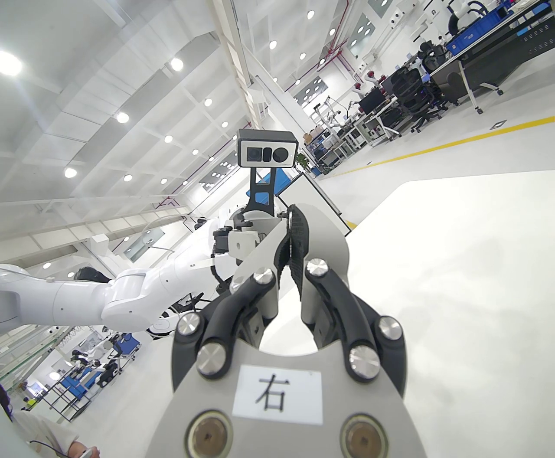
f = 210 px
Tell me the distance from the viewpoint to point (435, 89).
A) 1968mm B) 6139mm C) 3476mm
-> C) 3476mm
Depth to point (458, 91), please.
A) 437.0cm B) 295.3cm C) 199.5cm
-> B) 295.3cm
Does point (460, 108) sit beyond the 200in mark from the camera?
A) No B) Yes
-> A) No
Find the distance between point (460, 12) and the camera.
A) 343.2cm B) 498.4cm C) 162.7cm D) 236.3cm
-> D) 236.3cm
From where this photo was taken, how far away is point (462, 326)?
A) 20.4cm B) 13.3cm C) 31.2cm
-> A) 20.4cm
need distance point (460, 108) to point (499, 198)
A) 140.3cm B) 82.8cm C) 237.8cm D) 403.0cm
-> D) 403.0cm
